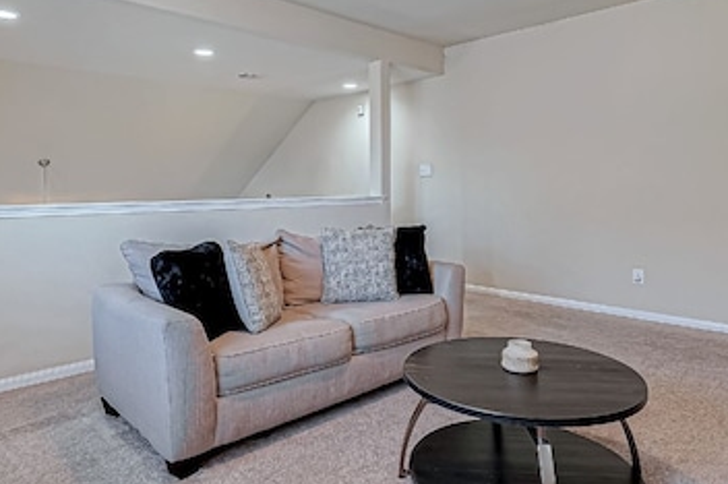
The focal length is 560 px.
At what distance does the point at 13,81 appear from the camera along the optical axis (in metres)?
4.34

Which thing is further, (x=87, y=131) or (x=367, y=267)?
(x=87, y=131)

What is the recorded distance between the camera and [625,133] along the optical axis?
168 inches

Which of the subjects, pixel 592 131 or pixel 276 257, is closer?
pixel 276 257

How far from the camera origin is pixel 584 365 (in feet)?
6.91

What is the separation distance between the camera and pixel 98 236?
321 centimetres

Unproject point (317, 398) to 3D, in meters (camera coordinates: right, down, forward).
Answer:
(-0.20, 0.65, 2.48)

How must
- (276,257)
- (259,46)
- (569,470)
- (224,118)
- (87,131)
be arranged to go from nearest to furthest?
(569,470) < (276,257) < (259,46) < (87,131) < (224,118)

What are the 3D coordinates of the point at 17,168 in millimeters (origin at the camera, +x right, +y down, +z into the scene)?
(-3211, -699, 5057)

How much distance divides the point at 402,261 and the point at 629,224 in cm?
217

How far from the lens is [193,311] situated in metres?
2.34

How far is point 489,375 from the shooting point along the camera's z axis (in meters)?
2.02

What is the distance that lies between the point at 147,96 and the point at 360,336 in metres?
3.79

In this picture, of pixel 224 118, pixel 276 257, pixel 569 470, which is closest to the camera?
pixel 569 470

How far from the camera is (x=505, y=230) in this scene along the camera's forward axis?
5.08 meters

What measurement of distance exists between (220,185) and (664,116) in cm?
515

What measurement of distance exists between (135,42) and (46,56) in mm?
832

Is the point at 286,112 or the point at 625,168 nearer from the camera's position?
the point at 625,168

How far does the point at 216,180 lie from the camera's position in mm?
7076

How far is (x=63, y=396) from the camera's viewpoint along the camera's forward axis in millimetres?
2831

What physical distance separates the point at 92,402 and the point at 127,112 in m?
3.35

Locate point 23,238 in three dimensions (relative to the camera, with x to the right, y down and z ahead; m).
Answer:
(-1.81, -0.03, 2.94)

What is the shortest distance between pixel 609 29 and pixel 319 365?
3508 millimetres
